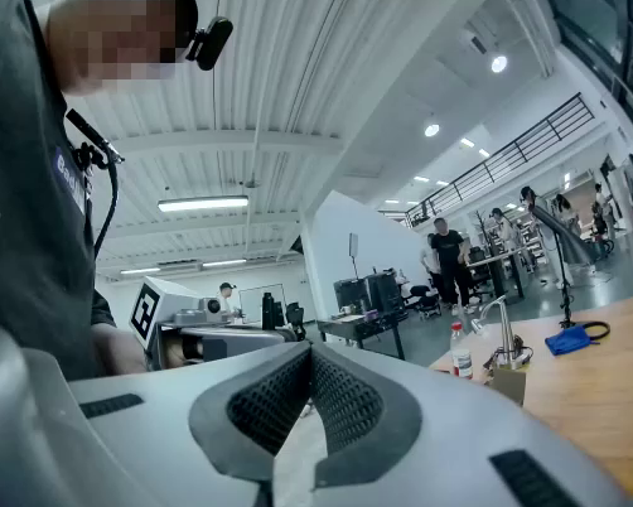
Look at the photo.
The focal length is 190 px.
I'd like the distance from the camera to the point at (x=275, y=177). I'd say 2515 mm.
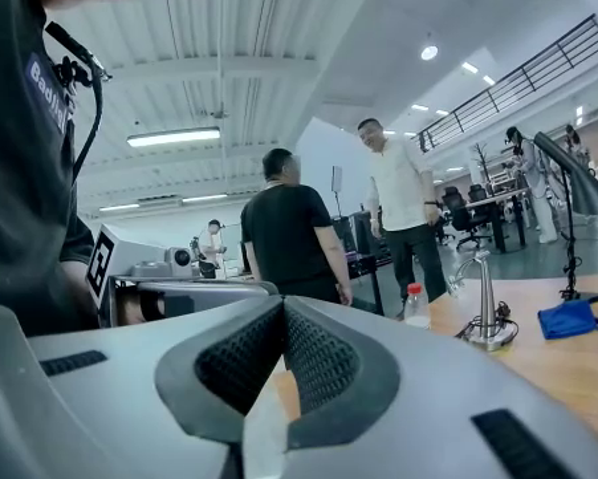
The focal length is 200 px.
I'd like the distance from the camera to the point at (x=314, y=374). I'd say 86 mm.
